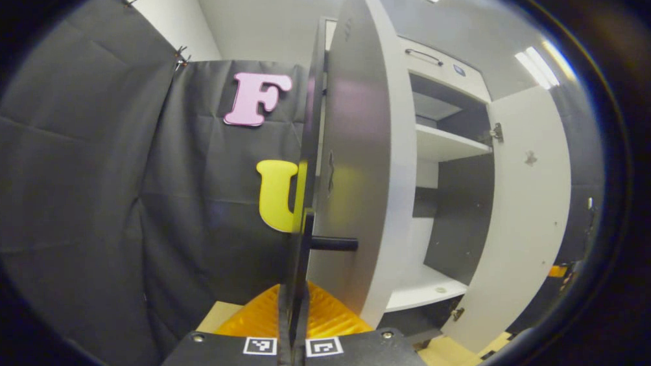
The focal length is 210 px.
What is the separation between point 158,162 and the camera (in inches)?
22.64

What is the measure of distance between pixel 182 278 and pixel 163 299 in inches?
7.95

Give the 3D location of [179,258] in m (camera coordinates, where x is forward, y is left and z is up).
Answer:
(0.573, 0.522, -0.324)

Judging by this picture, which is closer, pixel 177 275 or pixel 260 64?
pixel 177 275

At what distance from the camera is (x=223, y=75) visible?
64.5cm

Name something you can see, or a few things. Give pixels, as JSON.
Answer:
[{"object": "shoe cabinet", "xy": [449, 140]}, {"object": "black bar handle", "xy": [302, 251]}]

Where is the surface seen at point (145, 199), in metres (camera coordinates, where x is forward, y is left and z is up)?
(0.556, 0.663, -0.072)

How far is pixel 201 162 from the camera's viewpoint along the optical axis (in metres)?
0.614

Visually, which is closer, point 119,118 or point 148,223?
point 119,118

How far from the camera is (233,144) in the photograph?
0.640 metres

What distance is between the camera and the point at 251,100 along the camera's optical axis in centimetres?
68.8

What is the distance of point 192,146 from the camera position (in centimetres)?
60.9

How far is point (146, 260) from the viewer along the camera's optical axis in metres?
0.538

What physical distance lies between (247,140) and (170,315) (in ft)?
3.059

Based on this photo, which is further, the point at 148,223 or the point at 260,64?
the point at 260,64

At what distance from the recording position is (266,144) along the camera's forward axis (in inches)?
26.02

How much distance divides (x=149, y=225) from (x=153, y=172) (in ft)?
0.760

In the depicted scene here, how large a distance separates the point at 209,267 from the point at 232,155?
46.6 cm
